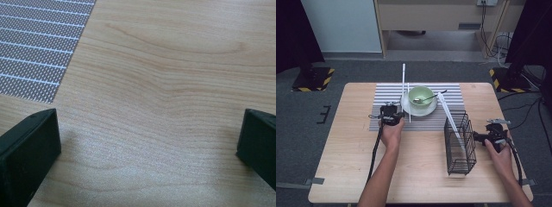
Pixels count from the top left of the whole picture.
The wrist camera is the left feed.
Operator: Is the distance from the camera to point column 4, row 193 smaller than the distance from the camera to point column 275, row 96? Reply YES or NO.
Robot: YES
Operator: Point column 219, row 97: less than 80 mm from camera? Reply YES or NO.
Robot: NO
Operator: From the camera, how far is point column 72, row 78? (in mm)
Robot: 116 mm
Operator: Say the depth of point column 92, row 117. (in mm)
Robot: 105 mm
